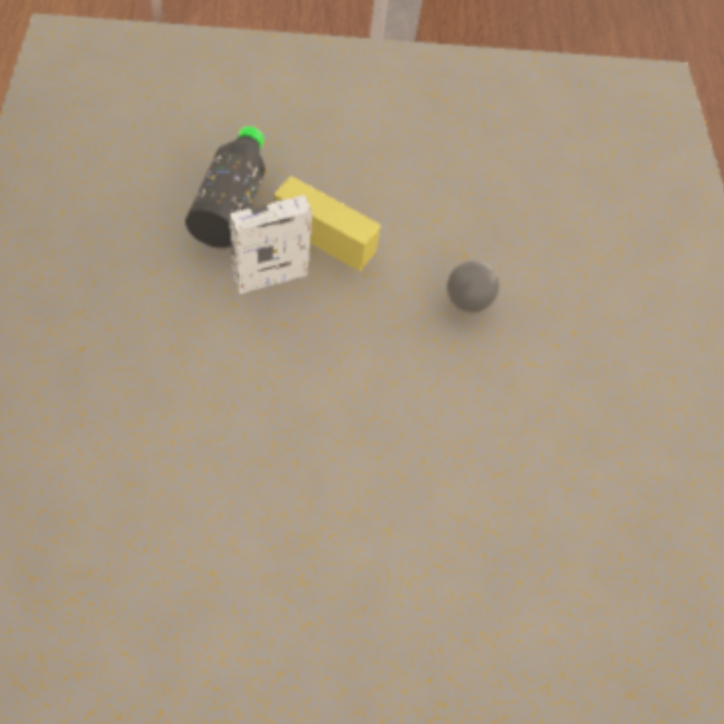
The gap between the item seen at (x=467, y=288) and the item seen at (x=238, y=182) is 23 cm.
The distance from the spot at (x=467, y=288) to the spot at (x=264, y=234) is 22 cm.
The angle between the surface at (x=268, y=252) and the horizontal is 90°.
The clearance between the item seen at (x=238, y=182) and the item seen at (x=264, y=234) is 3 cm.
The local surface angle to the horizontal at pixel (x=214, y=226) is 89°.
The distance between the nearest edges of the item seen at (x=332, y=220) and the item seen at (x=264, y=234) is 3 cm.
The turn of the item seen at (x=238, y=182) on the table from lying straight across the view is 77°.
